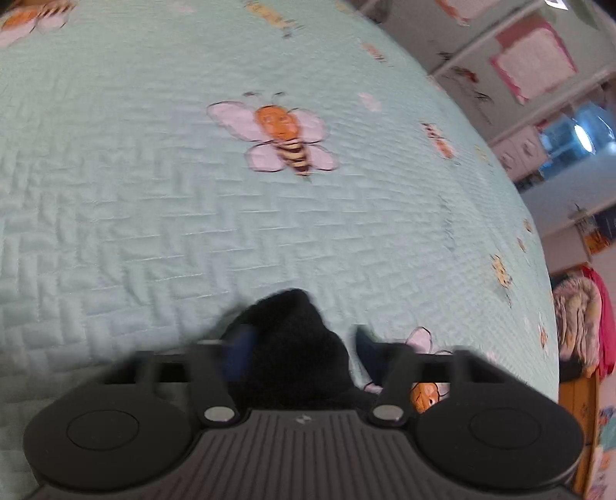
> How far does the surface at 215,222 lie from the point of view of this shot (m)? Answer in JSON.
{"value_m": 0.203}
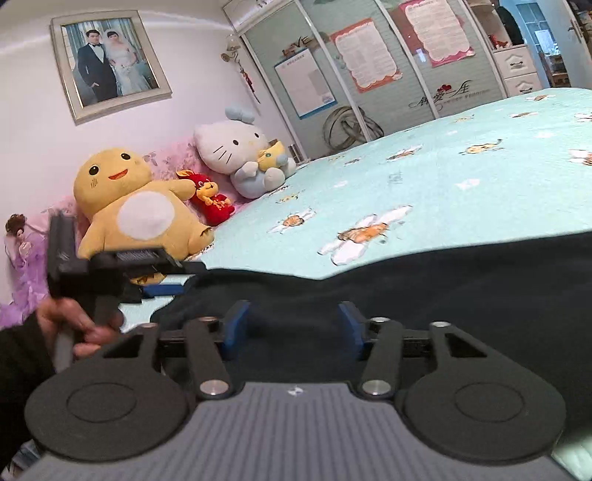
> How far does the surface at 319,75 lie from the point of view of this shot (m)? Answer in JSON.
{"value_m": 2.165}
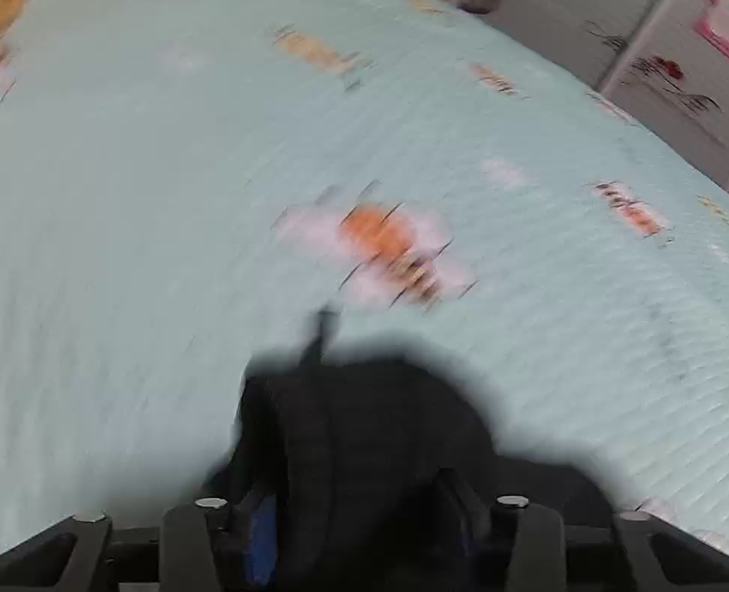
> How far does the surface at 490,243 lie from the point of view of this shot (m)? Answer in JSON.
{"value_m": 0.455}
